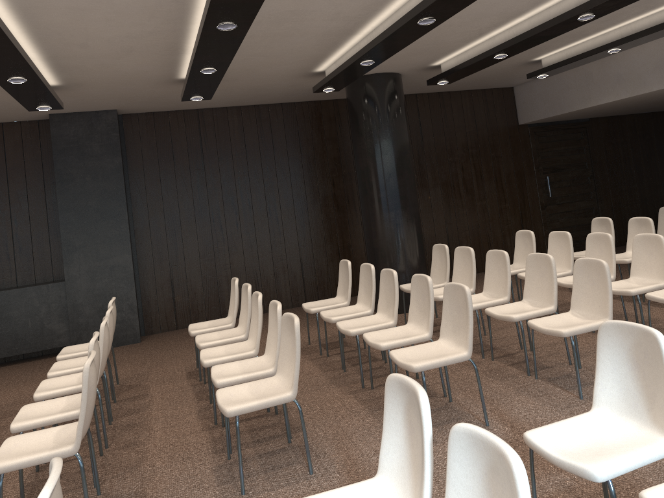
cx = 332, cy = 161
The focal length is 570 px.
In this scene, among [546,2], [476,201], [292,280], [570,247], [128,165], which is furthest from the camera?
[476,201]

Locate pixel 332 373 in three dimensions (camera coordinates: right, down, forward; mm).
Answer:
(9, 1961, 5259)

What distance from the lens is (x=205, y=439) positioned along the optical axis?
4.11 metres

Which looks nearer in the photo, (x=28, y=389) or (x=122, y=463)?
(x=122, y=463)

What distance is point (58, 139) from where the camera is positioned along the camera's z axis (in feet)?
24.6

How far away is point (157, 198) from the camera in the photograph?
8183 millimetres

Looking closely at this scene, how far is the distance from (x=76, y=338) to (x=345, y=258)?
12.9 ft

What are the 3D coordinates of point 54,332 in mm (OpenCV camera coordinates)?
(-3574, 2201, 7311)

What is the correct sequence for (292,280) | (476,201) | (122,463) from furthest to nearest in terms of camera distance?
(476,201), (292,280), (122,463)

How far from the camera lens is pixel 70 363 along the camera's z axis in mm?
4970

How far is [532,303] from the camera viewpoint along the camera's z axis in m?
5.02

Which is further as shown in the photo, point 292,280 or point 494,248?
point 494,248

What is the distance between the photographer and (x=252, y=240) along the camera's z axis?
8.55m

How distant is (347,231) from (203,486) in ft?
18.9

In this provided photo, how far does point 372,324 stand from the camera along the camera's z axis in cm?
502

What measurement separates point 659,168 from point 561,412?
8.91 metres

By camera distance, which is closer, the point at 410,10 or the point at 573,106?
the point at 410,10

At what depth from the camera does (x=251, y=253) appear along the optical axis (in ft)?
28.0

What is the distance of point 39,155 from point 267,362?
5231 millimetres

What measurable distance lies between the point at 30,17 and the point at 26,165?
14.2 feet

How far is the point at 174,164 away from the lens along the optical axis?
8305 millimetres

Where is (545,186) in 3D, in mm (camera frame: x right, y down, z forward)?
(3879, 457, 10317)

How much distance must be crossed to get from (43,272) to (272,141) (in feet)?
12.0
